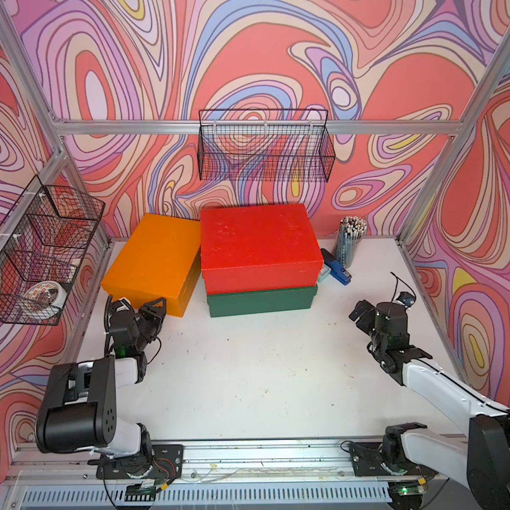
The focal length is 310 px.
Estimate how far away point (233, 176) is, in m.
1.069
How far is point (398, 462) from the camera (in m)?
0.685
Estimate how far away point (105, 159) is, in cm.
100.6
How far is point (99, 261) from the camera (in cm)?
121.3
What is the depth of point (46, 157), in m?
0.902
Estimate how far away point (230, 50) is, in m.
0.790
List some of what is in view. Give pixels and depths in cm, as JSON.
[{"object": "red shoebox", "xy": [242, 247], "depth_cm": 88.7}, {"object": "patterned bowl in basket", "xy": [41, 301], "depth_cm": 71.1}, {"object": "green shoebox", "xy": [302, 298], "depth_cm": 94.3}, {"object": "small teal alarm clock", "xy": [325, 270], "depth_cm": 109.3}, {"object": "blue black stapler", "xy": [335, 268], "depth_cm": 109.3}, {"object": "clear cup of pencils", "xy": [352, 228], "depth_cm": 100.7}]
